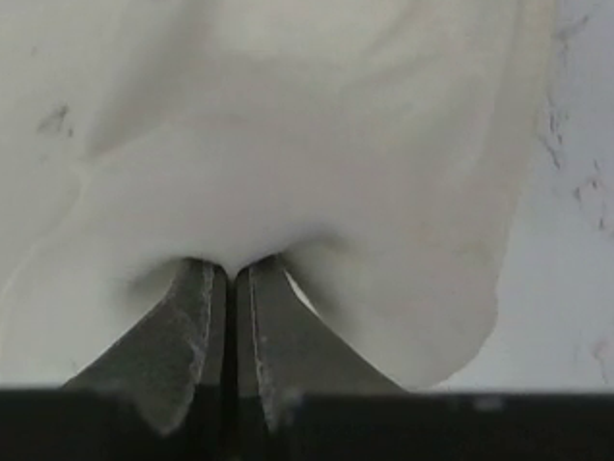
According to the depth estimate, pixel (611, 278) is 33 cm from the camera.
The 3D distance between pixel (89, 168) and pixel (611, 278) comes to 22 cm.
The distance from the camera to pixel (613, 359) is 33 cm.
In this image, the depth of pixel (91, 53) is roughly 31 cm.
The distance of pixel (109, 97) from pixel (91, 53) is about 2 cm.
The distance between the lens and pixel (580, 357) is 33 cm.
